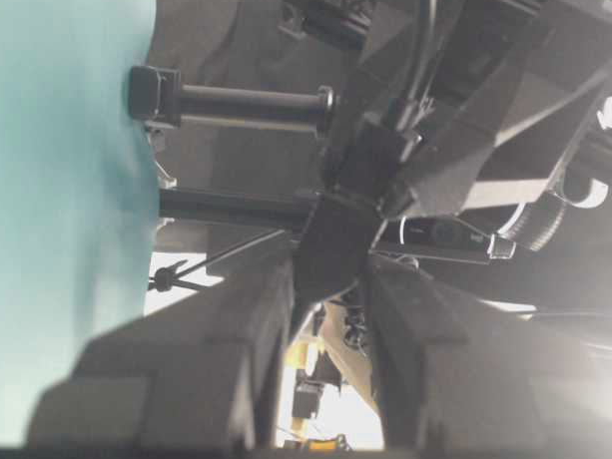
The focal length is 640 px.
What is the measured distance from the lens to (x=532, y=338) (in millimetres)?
84

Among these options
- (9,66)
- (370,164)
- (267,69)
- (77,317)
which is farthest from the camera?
(267,69)

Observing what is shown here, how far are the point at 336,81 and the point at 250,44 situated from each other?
115mm

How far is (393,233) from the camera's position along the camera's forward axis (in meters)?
0.408

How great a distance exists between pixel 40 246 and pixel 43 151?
0.046 meters

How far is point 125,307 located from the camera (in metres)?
0.422

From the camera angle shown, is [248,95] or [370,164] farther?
[248,95]

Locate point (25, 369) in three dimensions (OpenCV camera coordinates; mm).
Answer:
(-134, 67, 302)

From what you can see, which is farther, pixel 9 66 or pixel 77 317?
pixel 77 317

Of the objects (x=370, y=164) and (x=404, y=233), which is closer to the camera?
(x=370, y=164)

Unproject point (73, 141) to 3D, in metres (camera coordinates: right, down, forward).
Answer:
(-0.119, -0.045, 0.322)

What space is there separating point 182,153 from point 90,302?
1.326 feet

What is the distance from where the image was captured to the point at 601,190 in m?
0.387

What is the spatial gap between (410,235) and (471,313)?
0.317m

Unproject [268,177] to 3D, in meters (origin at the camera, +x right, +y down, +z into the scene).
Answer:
(-0.045, -0.062, 0.755)

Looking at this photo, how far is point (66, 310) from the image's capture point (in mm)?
338

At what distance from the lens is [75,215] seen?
33.4cm

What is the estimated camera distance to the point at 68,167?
12.56 inches

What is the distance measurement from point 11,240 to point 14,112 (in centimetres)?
5.6

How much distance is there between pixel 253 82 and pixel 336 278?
0.606m

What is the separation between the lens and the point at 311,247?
15.9 centimetres

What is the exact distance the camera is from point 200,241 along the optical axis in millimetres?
698

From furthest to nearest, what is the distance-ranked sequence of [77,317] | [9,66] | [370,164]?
1. [77,317]
2. [9,66]
3. [370,164]
